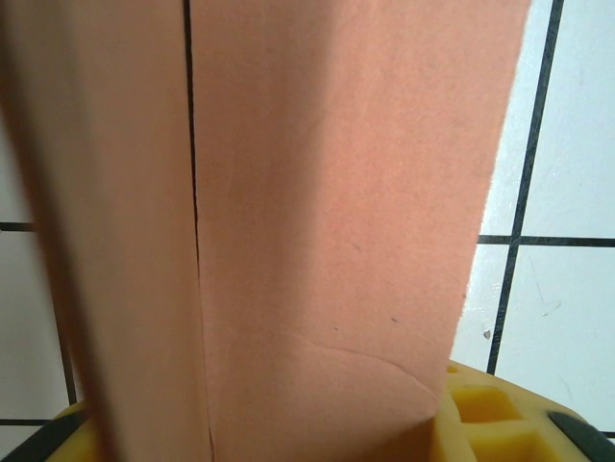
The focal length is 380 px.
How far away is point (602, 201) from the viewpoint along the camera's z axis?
0.513ft

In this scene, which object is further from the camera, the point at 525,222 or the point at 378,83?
the point at 525,222

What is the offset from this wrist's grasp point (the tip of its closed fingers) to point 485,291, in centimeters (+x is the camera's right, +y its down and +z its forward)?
(7.8, -0.9, 7.3)

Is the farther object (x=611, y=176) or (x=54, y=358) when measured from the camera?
(x=54, y=358)

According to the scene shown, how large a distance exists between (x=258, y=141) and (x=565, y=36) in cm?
14.7

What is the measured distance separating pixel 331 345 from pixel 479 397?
0.104 ft

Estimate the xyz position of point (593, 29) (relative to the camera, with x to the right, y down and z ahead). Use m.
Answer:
(0.106, -0.075, 0.139)

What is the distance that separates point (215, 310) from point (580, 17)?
165 millimetres

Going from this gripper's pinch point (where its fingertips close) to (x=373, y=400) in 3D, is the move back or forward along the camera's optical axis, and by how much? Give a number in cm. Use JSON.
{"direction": "back", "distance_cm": 3.0}

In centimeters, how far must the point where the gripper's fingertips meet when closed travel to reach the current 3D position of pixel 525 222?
11.8

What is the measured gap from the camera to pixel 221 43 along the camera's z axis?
0.162ft

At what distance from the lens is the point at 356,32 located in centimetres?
4.8

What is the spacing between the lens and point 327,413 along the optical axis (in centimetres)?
6.5

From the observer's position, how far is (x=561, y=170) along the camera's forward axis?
0.501 feet

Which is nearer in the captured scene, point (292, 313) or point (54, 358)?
point (292, 313)

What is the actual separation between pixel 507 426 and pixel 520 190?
0.394ft

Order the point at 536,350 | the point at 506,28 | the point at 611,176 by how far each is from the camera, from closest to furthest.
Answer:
the point at 506,28 < the point at 611,176 < the point at 536,350

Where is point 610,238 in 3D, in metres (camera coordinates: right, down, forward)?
(0.130, 0.002, 0.161)

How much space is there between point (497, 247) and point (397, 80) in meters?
0.134

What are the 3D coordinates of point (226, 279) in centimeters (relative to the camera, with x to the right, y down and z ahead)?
(-1.2, 0.7, 5.9)

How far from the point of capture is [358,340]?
61 millimetres

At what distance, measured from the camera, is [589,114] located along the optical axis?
14.7 centimetres

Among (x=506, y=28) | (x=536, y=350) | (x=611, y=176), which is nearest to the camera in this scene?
(x=506, y=28)

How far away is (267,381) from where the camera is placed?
64 mm

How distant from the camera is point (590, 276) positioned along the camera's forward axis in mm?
165

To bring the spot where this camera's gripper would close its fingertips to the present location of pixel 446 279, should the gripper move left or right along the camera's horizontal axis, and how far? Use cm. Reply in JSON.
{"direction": "right", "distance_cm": 2.0}
